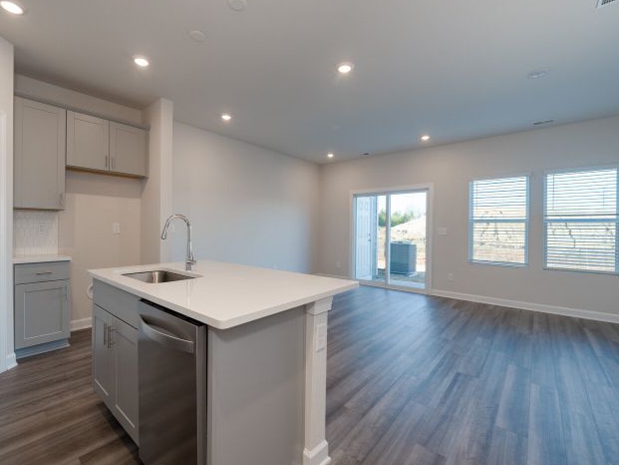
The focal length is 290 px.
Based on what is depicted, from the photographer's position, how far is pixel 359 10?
2.14m

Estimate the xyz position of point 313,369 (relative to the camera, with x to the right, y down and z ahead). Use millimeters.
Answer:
(4, 696, 1494)

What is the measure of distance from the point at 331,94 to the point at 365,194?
340 centimetres

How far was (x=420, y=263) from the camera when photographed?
6.10 metres

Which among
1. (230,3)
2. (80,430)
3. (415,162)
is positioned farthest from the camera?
(415,162)

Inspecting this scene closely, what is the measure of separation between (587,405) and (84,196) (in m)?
5.15

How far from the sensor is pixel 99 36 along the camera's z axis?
222 centimetres

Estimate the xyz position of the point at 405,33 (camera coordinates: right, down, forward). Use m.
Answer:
(0.76, -1.63, 2.42)

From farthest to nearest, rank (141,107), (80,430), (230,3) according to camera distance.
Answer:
(141,107) > (230,3) > (80,430)

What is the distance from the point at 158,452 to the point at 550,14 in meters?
3.74

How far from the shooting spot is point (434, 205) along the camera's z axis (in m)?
5.86

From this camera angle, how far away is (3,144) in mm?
2187

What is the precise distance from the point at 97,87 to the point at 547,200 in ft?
21.4

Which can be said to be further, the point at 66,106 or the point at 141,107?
the point at 141,107

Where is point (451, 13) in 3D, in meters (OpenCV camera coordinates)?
(1.02, -1.62, 2.23)

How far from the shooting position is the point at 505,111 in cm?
418

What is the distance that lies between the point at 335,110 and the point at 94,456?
4.13m

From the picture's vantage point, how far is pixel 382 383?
2508mm

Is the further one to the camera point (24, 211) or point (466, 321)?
point (466, 321)

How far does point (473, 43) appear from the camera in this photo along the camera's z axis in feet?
8.56

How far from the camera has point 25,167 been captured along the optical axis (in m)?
2.54

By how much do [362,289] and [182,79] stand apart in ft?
16.2

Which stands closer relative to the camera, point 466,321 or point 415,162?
point 466,321
